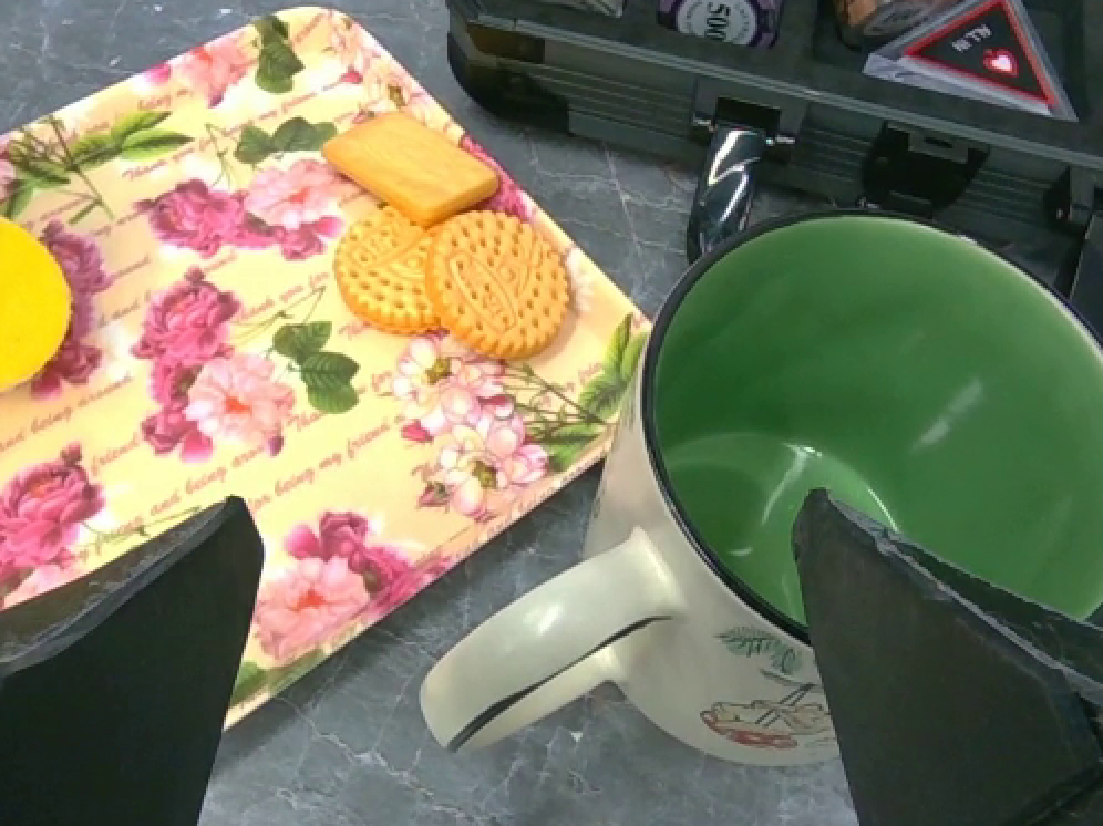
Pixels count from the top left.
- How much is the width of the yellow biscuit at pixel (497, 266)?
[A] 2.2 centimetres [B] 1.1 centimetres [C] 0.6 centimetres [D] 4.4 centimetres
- D
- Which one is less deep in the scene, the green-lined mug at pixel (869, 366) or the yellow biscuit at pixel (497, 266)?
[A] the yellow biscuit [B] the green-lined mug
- B
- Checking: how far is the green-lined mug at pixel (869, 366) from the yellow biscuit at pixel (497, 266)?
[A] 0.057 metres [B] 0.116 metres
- B
